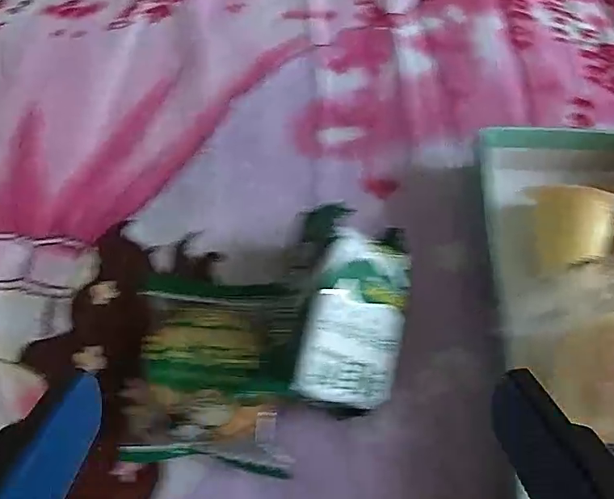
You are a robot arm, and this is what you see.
Operator: Tell me if the spot at pixel [576, 147] is farther away than the spot at pixel [272, 376]. Answer in JSON.
Robot: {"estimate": true}
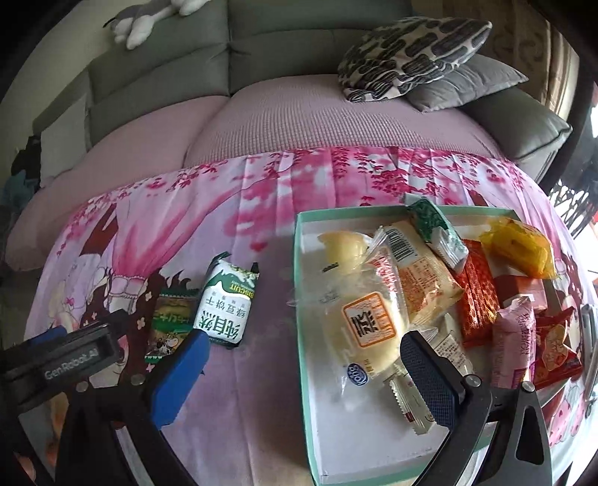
Operator: Tell me if the spot at pixel [215, 108] is farther away than the spot at pixel [171, 225]. Answer in JSON.
Robot: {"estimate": true}
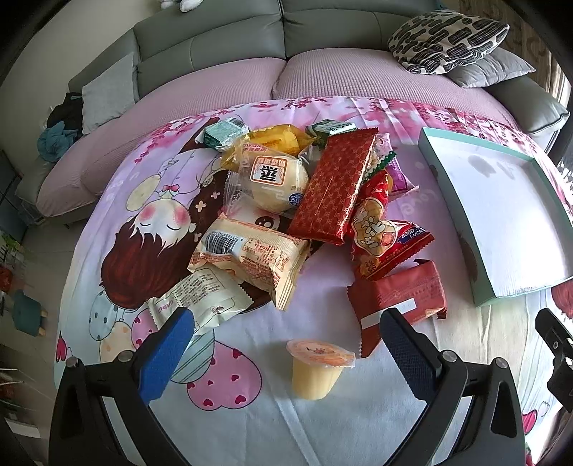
Operator: Tell me if the spot at pixel [137, 340] is farther away than the spot at pixel [327, 368]. Answer in JSON.
Robot: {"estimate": true}
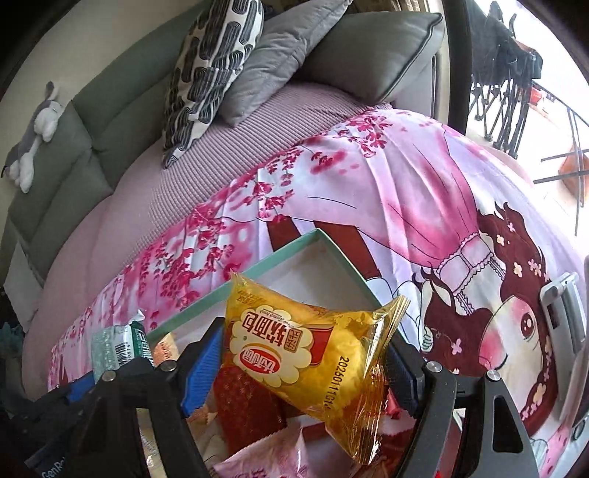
Operator: Tell me if the spot at pixel [271, 314] is farther away than the spot at pixel [398, 254]. Answer in JSON.
Robot: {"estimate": false}
